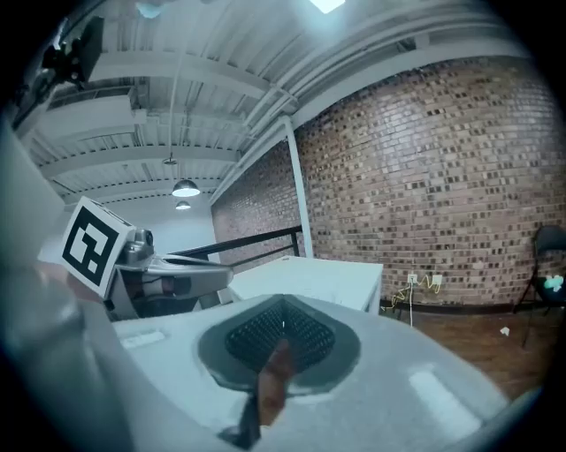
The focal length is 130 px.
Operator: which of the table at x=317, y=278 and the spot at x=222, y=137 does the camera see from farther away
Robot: spot at x=222, y=137
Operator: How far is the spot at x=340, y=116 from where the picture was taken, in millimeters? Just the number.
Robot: 1179
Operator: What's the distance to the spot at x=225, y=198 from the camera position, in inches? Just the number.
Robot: 155.3
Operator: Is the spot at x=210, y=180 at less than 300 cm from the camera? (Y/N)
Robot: N
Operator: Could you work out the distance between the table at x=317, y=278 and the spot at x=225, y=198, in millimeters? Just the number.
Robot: 4040
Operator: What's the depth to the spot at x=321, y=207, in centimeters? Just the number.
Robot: 157.9
